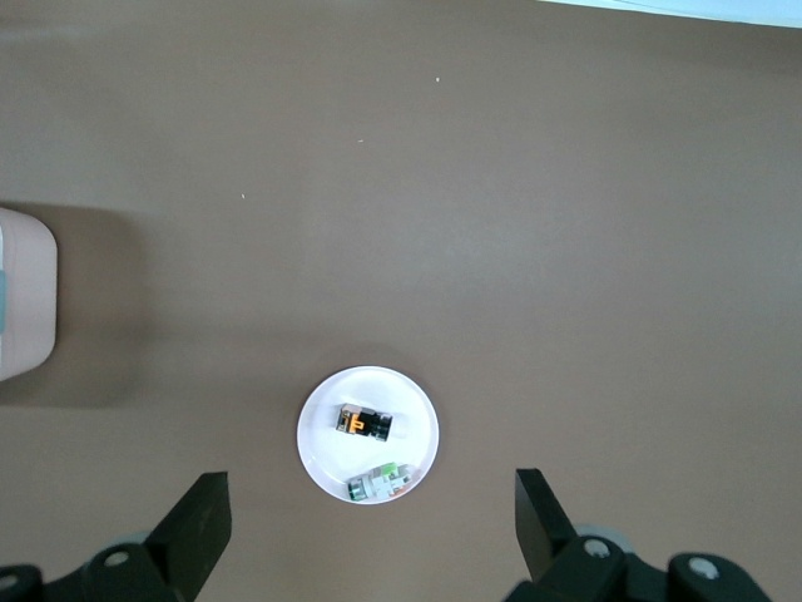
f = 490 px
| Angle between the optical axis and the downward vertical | 4° |
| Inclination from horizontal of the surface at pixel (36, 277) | 81° |
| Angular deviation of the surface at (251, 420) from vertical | 90° |
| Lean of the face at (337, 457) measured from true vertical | 89° |
